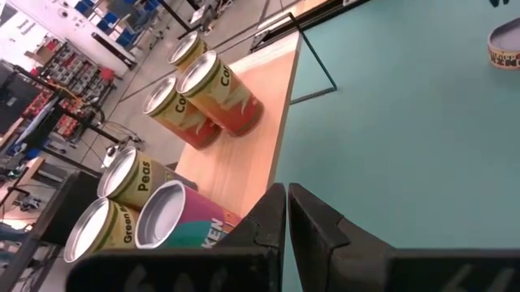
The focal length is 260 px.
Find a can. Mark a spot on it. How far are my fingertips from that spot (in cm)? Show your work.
Where the fingertips would meet: pixel (286, 194), depth ≈ 11.0 cm
Can: pixel (210, 85), depth ≈ 30.5 cm
Forward = object depth - fingertip depth = 30.5 - 11.0 = 19.5 cm
Right of the fingertips ≈ -7.1 cm
Down from the fingertips ≈ -9.2 cm
Straight-line distance = √(forward² + right² + down²) = √(19.5² + (-7.1)² + (-9.2)²) = 22.7 cm
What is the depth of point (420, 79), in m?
0.41
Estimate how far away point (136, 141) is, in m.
3.26
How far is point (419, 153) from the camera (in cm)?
35.4
